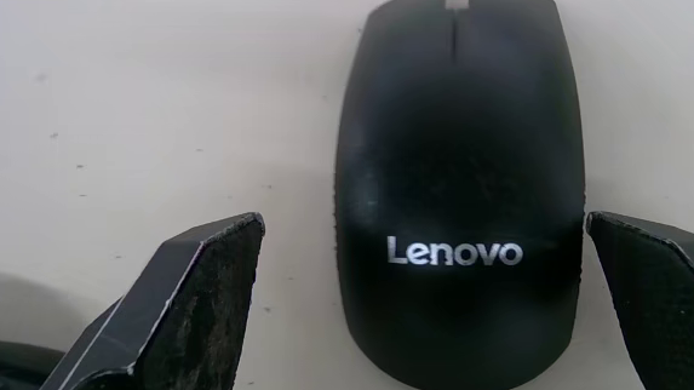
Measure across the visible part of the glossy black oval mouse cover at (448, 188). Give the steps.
Physical span ≈ 5.3 cm
Edge pixels: (336, 188), (583, 188)
Apparent span = 583 - 336 = 247 px
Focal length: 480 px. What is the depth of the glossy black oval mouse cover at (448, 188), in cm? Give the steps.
Distance from the camera = focal length × physical span / apparent span = 480 × 5.3 / 247 = 10.3 cm
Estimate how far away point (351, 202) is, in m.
0.103
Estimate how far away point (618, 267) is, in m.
0.093
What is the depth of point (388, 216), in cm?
9.8
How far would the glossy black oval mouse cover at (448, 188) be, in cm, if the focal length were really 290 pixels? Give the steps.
Distance from the camera = focal length × physical span / apparent span = 290 × 5.3 / 247 = 6.2 cm
